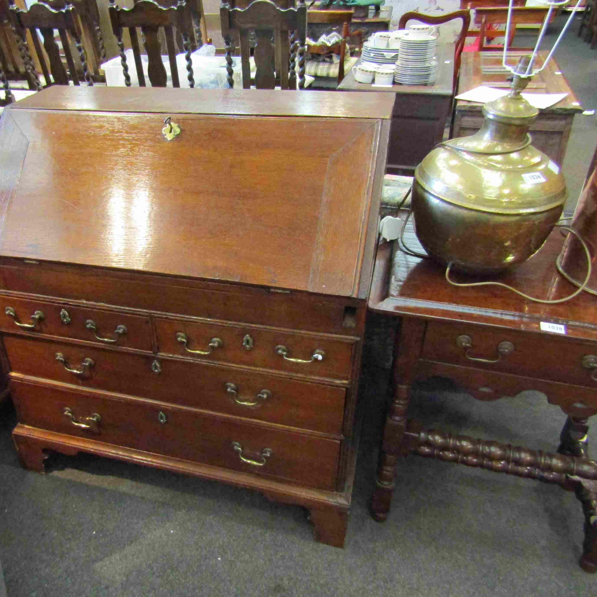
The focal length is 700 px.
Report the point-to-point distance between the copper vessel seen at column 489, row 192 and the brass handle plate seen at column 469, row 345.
1.1 feet.

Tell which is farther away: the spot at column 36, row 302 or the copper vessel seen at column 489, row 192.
The spot at column 36, row 302.

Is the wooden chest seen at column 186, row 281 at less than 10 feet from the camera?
Yes.

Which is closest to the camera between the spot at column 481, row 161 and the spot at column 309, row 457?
The spot at column 481, row 161.

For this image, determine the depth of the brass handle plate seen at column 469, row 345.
4.9 feet.

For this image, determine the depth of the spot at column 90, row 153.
5.4 feet.

